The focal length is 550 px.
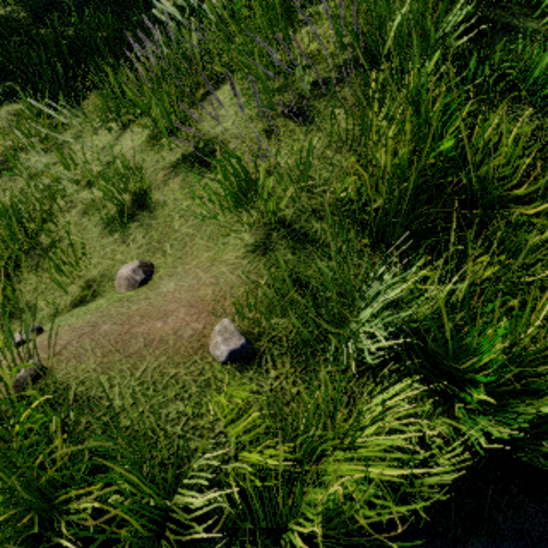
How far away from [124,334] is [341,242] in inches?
64.7

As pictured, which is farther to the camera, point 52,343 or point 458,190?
point 458,190

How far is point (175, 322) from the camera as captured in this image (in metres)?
3.60

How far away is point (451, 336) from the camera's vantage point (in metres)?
3.43

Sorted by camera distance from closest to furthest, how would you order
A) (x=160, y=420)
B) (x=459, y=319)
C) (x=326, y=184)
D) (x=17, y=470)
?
(x=17, y=470), (x=160, y=420), (x=459, y=319), (x=326, y=184)

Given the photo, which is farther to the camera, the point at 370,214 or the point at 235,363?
the point at 370,214

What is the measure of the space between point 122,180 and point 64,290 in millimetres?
1200

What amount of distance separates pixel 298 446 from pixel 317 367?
55cm

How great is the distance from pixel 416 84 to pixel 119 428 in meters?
3.15

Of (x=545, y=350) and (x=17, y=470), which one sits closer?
(x=17, y=470)

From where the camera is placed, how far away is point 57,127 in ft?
24.7

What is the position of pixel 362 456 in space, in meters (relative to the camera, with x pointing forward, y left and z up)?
(2.91, -0.45, -0.95)

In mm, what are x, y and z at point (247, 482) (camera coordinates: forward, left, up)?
(2622, 137, -996)

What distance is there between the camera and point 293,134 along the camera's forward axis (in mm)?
4500

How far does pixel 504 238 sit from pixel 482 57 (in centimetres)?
180

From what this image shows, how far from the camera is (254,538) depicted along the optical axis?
9.39 feet

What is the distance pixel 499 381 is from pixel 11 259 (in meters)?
4.52

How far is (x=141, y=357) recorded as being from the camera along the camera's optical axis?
3349 millimetres

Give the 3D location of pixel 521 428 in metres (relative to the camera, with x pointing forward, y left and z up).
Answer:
(3.41, -1.46, -0.93)

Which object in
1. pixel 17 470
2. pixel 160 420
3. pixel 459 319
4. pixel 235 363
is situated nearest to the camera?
pixel 17 470

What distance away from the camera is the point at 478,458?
11.2 ft

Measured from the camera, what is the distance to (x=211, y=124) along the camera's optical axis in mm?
5166

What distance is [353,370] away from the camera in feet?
10.6
